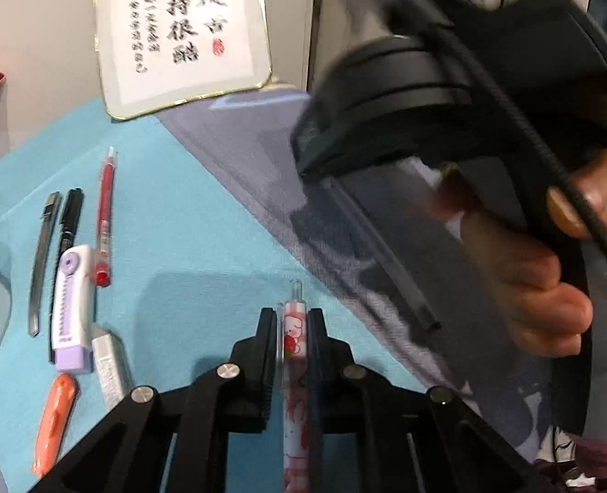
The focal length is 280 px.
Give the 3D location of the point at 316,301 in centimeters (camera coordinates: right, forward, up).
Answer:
(0.7, 14.1, -2.8)

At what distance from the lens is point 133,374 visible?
0.108 m

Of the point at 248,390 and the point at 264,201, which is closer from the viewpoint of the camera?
the point at 248,390

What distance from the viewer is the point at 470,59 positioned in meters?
0.041

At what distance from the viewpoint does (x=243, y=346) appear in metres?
0.093

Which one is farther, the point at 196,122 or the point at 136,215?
the point at 196,122

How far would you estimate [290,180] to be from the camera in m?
0.192

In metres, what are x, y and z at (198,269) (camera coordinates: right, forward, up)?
(-0.057, 0.146, -0.012)

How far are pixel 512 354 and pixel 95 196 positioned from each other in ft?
1.020

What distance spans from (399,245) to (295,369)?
100 mm

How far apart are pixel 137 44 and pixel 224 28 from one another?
0.317 ft

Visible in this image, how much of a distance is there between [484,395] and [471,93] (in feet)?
0.470

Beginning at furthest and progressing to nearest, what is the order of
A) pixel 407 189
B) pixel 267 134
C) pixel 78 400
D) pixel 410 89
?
pixel 267 134 → pixel 407 189 → pixel 78 400 → pixel 410 89

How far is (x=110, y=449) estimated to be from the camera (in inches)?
1.62

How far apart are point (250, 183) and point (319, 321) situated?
4.63 inches

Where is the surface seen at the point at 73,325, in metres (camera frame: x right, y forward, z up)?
(-0.116, 0.103, -0.040)

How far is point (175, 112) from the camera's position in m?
0.245

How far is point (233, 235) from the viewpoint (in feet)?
0.529

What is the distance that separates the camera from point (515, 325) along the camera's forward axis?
7.0 cm

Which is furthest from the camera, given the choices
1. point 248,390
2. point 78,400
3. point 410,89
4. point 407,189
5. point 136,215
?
point 407,189

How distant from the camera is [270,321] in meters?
0.106

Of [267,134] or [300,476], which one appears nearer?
[300,476]

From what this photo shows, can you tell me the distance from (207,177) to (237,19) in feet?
0.665
